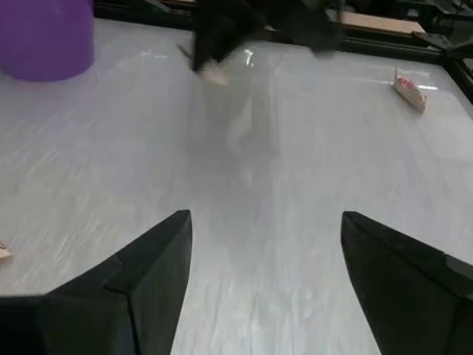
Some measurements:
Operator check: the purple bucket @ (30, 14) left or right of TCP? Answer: Left.
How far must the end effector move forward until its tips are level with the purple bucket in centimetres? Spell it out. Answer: Twenty-six centimetres.
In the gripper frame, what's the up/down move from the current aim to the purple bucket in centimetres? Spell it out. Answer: Eight centimetres up.
